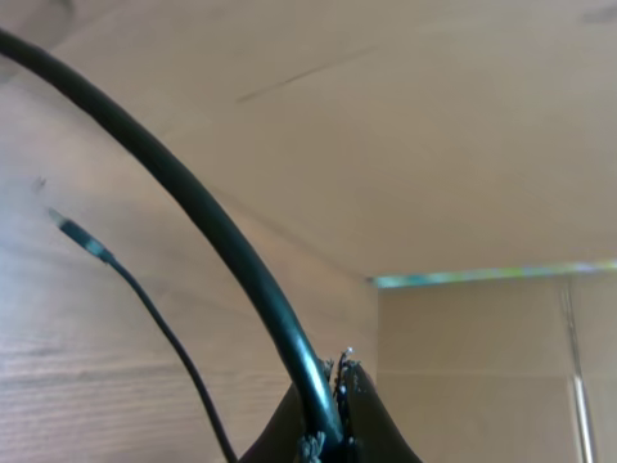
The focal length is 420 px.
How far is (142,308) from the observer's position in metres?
0.52

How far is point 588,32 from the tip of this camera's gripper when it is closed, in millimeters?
390

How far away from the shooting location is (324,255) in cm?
89.8

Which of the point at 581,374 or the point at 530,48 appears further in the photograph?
the point at 581,374

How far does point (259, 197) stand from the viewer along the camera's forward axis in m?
0.67

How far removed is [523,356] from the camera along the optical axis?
2.822 ft

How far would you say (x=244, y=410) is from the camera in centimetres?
64.2

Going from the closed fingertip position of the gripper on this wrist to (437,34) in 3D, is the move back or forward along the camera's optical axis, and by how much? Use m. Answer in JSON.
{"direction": "forward", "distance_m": 0.258}

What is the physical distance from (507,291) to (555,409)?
258 millimetres

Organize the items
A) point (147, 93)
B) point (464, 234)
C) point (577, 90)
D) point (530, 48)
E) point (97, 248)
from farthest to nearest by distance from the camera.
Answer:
point (464, 234)
point (97, 248)
point (147, 93)
point (577, 90)
point (530, 48)

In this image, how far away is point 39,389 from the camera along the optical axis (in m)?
0.42

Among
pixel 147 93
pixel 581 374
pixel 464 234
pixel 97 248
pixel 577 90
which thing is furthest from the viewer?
pixel 581 374

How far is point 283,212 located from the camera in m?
0.72

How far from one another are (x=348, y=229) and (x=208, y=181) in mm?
268

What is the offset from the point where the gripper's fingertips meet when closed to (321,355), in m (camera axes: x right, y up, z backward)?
(0.022, -0.215, -0.743)

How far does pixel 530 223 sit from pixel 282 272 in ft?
1.43

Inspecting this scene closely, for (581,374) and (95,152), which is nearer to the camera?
(95,152)

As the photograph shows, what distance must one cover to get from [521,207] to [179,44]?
0.52 metres

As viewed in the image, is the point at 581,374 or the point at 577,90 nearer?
the point at 577,90

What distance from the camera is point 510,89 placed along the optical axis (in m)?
0.40

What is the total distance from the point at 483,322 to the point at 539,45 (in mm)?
718

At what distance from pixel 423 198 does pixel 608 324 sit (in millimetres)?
514

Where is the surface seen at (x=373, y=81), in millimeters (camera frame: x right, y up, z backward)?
(65, 149, -412)

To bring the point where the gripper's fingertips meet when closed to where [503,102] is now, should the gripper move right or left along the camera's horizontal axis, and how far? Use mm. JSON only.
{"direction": "right", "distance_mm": 198}

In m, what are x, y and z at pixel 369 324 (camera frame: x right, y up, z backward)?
(0.153, -0.231, -1.028)

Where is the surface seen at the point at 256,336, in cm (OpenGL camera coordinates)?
(-8.3, -17.1, -68.8)

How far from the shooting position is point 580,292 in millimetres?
839
